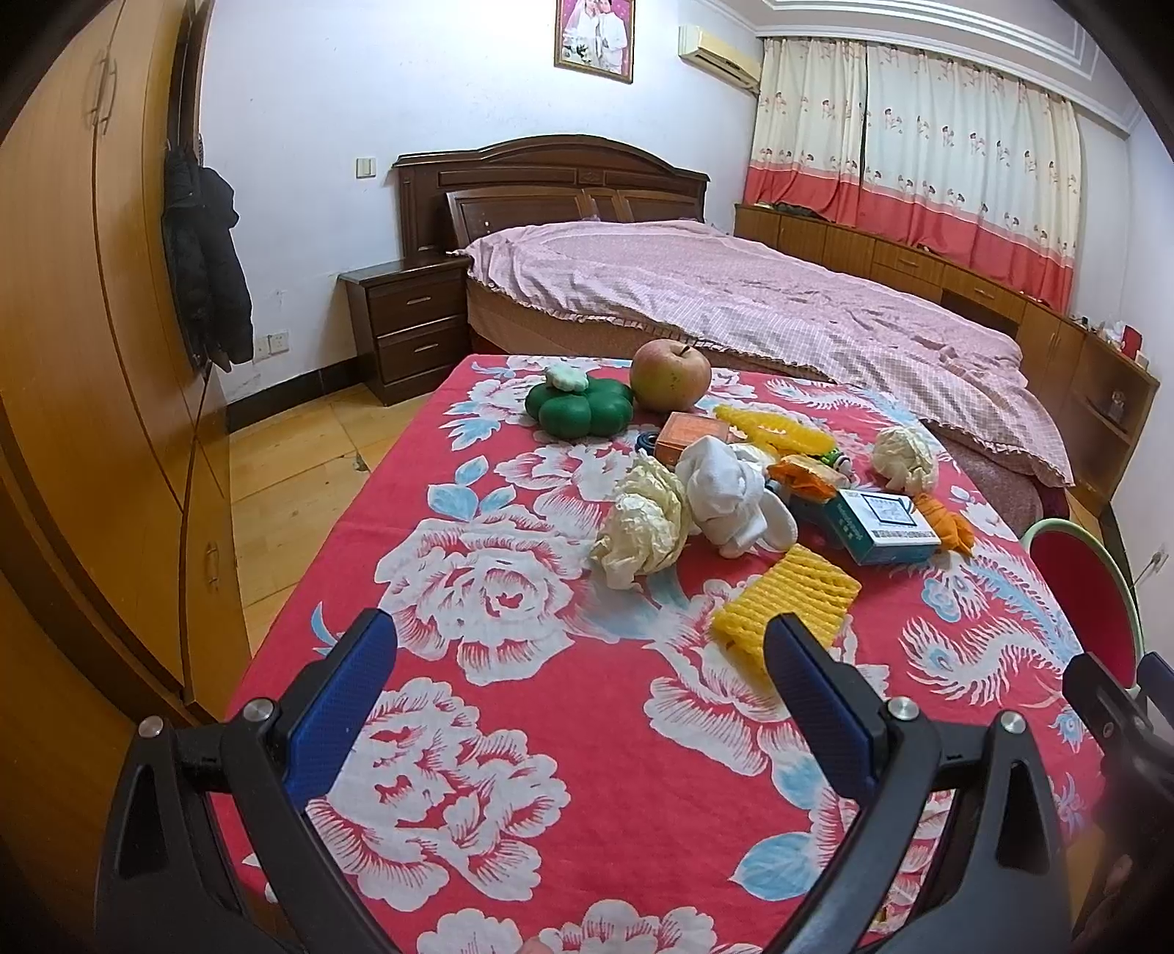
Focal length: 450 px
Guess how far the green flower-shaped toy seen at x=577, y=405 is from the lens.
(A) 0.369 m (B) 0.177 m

A

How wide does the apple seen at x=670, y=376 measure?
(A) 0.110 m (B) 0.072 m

B

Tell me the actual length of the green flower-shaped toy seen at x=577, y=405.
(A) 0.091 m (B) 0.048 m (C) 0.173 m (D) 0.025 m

A

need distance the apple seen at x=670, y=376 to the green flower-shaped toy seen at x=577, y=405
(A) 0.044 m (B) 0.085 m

B

